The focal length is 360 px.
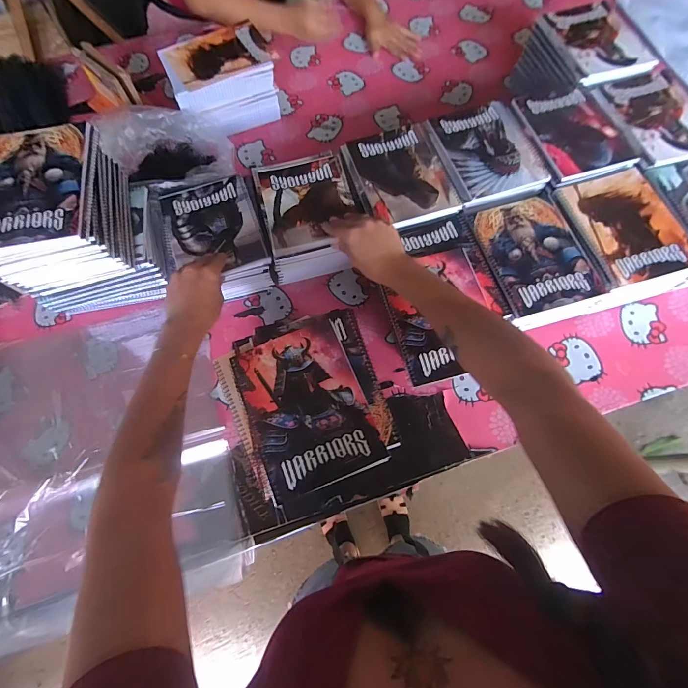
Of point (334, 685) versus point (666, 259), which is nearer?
point (334, 685)

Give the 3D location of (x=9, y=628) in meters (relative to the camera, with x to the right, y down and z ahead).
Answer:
(-0.487, 0.414, 0.512)

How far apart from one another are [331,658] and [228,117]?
901 millimetres

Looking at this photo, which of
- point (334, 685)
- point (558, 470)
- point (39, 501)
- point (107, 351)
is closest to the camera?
point (334, 685)

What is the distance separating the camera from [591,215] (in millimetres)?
608

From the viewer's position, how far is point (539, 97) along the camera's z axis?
0.71 meters

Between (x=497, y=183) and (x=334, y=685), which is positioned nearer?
(x=334, y=685)

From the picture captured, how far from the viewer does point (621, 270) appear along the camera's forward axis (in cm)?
57.4

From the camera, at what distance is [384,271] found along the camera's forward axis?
48.9 cm

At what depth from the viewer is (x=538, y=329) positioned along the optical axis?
2.134 ft

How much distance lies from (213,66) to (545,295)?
773 mm

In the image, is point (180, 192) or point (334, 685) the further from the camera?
point (180, 192)

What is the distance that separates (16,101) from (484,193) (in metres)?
1.05

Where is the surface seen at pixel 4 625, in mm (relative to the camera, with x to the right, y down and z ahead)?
(-492, 408, 509)

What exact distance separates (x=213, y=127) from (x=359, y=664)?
2.805ft

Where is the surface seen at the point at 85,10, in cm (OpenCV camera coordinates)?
(-127.2, -163.8, 171.7)

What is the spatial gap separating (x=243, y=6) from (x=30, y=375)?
1.00 m

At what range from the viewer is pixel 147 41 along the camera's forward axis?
0.95 m

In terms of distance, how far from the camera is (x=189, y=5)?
0.87 metres

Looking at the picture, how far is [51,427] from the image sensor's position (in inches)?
23.21

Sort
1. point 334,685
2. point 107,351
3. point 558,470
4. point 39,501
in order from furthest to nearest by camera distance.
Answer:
point 107,351, point 39,501, point 558,470, point 334,685

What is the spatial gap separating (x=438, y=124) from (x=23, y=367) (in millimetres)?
879

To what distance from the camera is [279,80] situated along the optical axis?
874 mm
